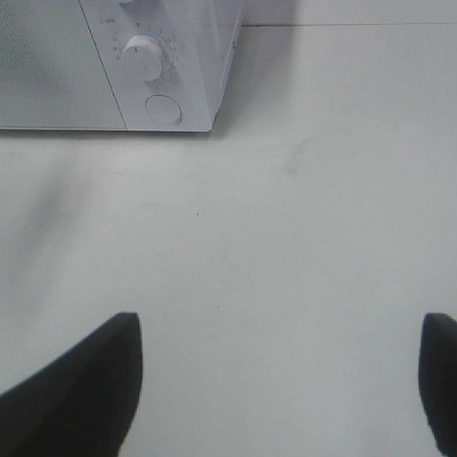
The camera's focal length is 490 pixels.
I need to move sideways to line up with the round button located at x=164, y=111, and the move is 11.1cm to the left.
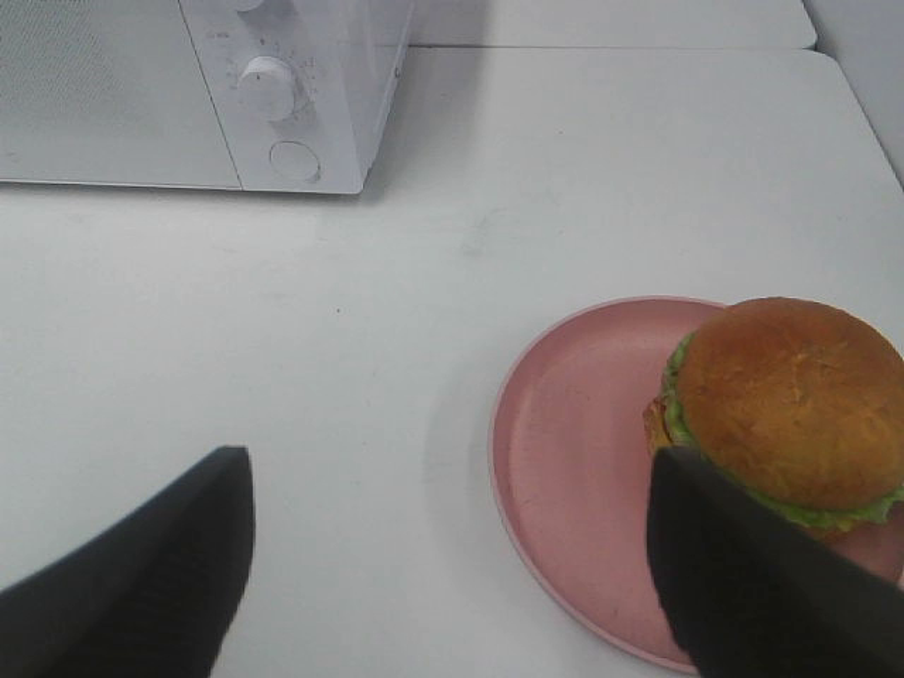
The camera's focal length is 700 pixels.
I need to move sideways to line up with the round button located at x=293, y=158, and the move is 10.5cm to the left.
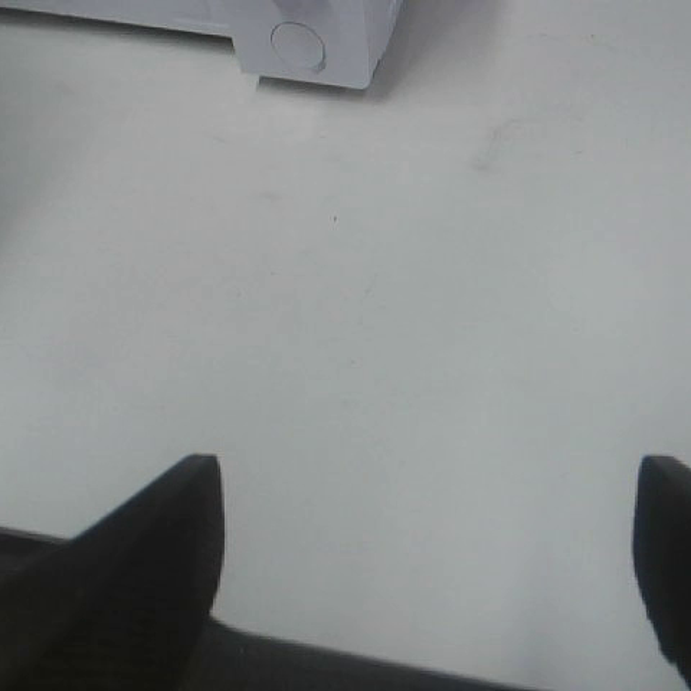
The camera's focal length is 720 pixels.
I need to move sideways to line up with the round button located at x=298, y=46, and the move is 7.9cm to the left.
